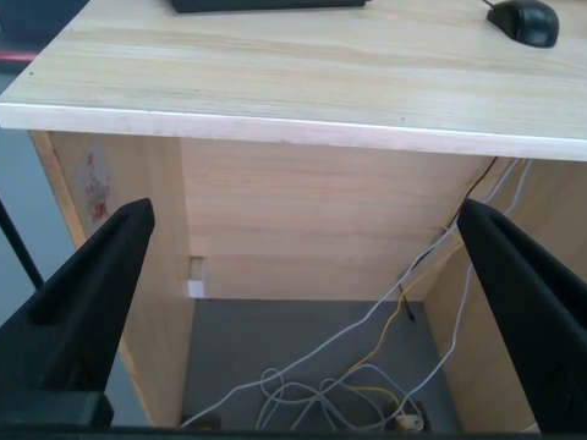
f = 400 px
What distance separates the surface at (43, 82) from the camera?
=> roughly 255 millimetres
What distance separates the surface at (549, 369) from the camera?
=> roughly 91 millimetres
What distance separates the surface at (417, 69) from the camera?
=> roughly 340 millimetres
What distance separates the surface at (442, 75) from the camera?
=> roughly 339 millimetres
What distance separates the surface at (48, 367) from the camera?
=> roughly 71 millimetres
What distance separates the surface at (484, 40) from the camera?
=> roughly 427 millimetres
